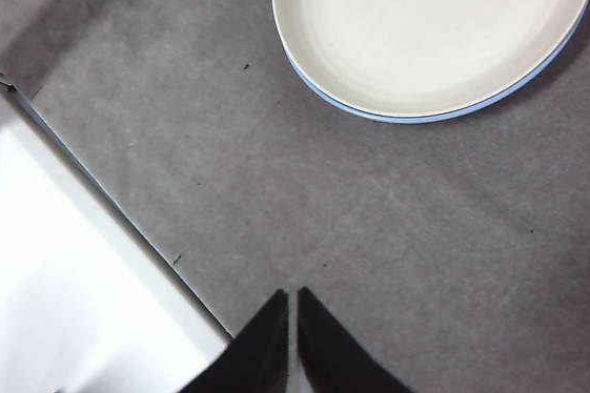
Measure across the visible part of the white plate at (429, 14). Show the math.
True size ≈ 18.2 cm
Opposite edges: (278, 32), (573, 32)
Size in pixels = 573 - 278 = 295 px
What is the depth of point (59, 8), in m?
0.453
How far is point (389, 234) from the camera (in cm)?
30.8
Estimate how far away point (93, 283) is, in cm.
37.0
